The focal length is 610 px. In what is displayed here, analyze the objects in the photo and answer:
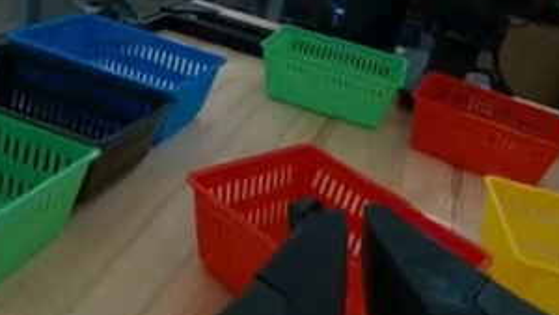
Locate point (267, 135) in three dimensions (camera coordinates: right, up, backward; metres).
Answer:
(-0.011, 0.022, -0.584)

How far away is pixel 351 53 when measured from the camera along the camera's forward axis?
27.55 inches

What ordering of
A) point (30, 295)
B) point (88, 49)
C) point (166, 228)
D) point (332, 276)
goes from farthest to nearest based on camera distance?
point (88, 49) → point (166, 228) → point (30, 295) → point (332, 276)

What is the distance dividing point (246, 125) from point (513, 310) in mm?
529

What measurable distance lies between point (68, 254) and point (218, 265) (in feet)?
0.292

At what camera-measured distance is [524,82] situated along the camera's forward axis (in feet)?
8.311

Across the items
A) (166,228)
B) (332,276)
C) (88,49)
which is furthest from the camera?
(88,49)

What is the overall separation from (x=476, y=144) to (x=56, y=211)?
0.416 meters

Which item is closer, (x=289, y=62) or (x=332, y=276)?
(x=332, y=276)

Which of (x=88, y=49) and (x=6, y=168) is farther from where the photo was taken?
(x=88, y=49)

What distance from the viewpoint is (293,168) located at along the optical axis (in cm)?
42.6

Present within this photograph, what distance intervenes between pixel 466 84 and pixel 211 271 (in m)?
0.414

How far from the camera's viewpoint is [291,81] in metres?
0.661

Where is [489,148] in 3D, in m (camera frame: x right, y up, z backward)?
(0.213, 0.010, -0.603)

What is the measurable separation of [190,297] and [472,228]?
0.876ft

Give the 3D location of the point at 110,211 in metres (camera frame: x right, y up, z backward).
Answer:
(-0.113, -0.036, -0.412)

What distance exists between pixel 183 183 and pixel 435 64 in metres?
0.368

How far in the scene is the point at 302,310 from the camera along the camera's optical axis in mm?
67

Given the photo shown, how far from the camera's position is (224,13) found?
896mm

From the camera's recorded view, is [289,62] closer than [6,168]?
No

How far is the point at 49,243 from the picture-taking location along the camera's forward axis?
0.370 metres

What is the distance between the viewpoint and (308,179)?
43.9 cm

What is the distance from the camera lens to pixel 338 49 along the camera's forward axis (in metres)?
0.702
